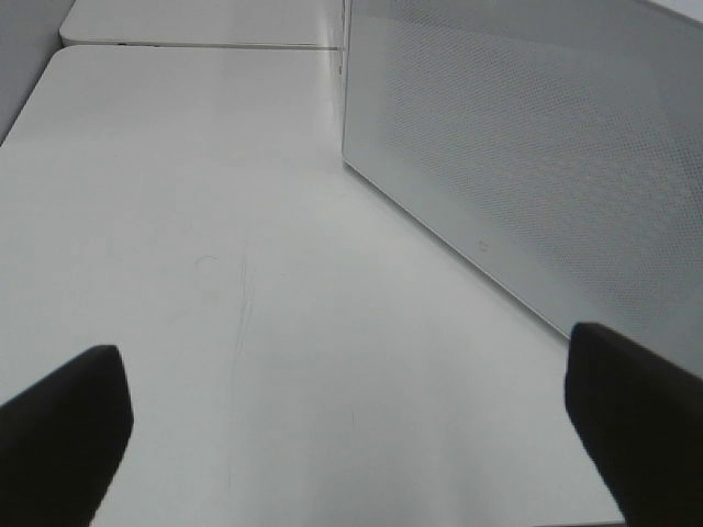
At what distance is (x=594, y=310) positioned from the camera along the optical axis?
1.265 feet

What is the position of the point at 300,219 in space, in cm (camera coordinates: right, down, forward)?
(-4.6, -1.9, 50.3)

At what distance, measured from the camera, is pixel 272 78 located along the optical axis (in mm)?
656

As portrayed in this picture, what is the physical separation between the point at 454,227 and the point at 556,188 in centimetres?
11.5

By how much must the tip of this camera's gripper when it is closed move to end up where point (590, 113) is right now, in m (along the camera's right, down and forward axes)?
(0.140, -0.105, 0.197)

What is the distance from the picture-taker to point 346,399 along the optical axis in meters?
0.387

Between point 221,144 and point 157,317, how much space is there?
21.7 cm

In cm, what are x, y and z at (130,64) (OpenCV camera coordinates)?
(-26.5, -21.2, 66.2)

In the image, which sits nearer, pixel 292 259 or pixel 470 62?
pixel 470 62

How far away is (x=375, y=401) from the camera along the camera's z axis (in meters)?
0.387

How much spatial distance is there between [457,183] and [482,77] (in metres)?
0.094

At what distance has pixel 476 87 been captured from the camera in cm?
37.1

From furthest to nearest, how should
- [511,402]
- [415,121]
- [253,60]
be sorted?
[253,60], [415,121], [511,402]

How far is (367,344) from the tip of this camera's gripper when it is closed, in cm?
30.1

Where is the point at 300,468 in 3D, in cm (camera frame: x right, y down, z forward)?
(-3.2, 14.8, 35.3)

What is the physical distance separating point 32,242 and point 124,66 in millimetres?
282

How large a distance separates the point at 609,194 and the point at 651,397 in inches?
10.61

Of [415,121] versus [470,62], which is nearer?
[470,62]

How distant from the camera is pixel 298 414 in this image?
0.378 m

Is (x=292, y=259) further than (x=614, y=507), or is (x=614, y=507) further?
(x=292, y=259)

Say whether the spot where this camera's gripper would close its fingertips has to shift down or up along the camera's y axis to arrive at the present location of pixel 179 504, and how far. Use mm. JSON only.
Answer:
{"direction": "down", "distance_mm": 131}

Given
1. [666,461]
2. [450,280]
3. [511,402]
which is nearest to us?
[666,461]

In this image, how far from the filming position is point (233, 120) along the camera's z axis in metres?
0.598

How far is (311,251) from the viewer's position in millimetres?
477

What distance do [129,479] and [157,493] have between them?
21 mm

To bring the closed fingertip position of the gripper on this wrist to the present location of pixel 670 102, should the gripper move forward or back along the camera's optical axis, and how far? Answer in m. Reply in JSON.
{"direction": "forward", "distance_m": 0.162}

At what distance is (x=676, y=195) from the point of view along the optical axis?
301 mm
